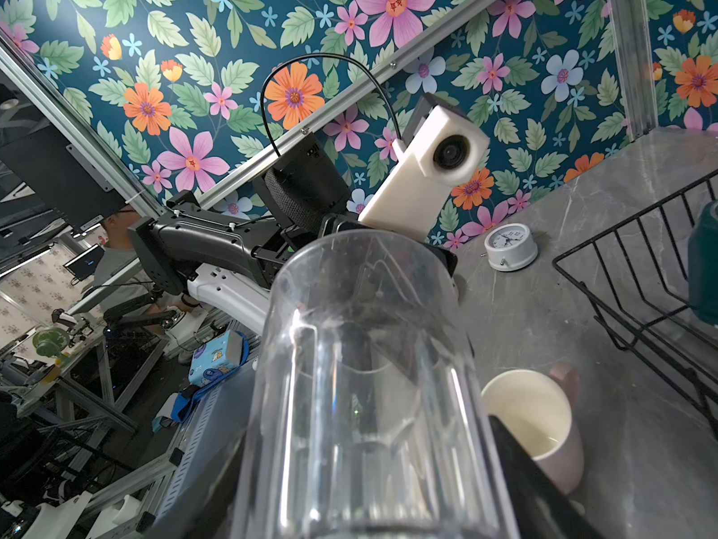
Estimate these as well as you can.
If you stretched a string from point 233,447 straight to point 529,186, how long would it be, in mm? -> approx. 822 millimetres
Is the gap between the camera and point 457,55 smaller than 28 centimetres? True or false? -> false
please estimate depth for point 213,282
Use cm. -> approx. 44.0 centimetres
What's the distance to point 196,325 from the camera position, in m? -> approx. 1.240 metres
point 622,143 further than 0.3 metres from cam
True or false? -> true
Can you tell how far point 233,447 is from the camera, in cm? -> approx. 7.8 centimetres
